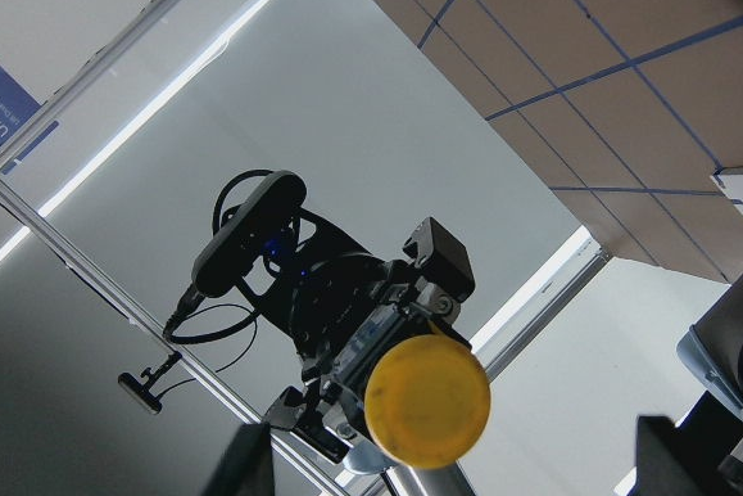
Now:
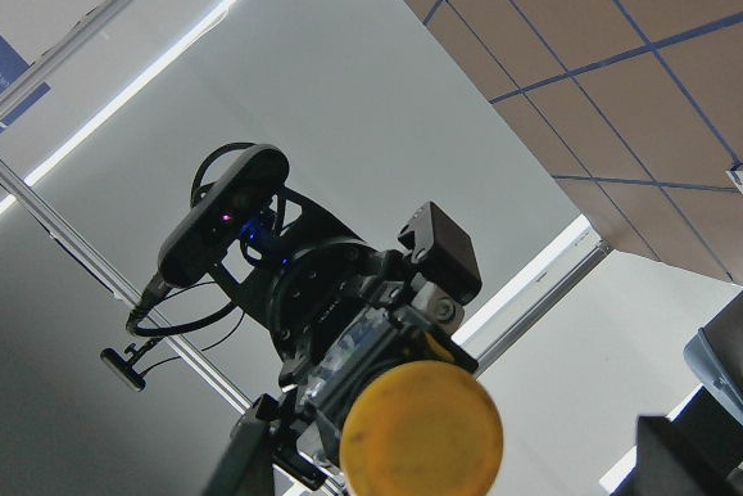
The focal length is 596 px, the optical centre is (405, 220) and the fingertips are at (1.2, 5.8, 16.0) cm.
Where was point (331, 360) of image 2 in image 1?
[350, 348]
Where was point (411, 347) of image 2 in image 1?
[416, 331]
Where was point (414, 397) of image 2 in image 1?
[420, 361]
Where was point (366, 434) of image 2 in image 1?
[384, 390]
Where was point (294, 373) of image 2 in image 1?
[317, 365]
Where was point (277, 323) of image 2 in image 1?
[299, 326]
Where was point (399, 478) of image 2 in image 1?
[410, 424]
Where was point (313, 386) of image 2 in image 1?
[336, 369]
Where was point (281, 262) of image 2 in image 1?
[300, 274]
